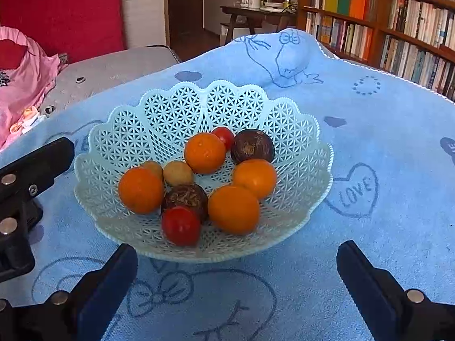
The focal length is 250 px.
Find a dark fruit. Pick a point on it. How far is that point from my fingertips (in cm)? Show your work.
Where the fingertips would meet: at (239, 241), depth: about 12.9 cm
Dark fruit: at (251, 142), depth: about 23.2 cm
Forward = object depth - fingertip depth = 23.2 - 12.9 = 10.3 cm
Right of the fingertips: about 1.2 cm
Down from the fingertips: about -6.5 cm
Distance = sqrt(forward^2 + right^2 + down^2) = sqrt(10.3^2 + 1.2^2 + (-6.5)^2) = 12.2 cm
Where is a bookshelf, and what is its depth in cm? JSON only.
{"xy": [379, 22], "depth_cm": 103.4}
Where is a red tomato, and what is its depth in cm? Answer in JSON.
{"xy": [179, 223], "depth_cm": 16.3}
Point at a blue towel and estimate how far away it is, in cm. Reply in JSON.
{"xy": [445, 206], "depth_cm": 20.5}
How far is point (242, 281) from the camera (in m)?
0.165
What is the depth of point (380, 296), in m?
0.069
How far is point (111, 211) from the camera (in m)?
0.171
